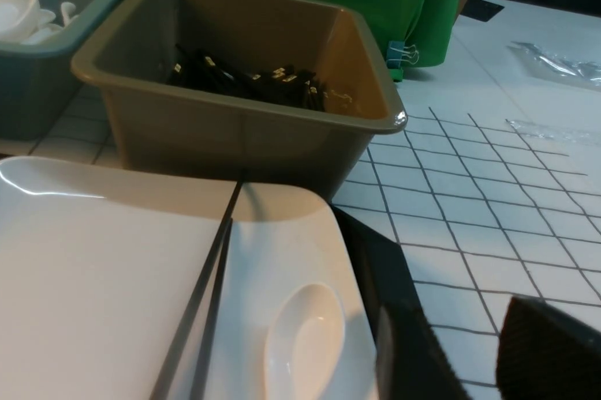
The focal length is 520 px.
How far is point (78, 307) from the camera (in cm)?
28.8
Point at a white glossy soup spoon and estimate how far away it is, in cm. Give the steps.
Pixel: (304, 331)
Endpoints: (266, 341), (343, 341)
Size in the image = 343 − 266 = 77 px
Physical size ≈ 4.2 cm
Depth = focal length × physical size ÷ size in the image = 520 × 4.2 ÷ 77 = 28.4 cm
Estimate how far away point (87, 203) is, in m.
0.354
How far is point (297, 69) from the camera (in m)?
0.603
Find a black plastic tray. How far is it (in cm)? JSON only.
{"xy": [376, 256], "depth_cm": 33.5}
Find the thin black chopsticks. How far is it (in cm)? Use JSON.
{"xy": [206, 272], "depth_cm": 32.1}
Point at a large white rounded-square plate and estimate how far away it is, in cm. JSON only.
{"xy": [65, 273], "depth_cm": 30.6}
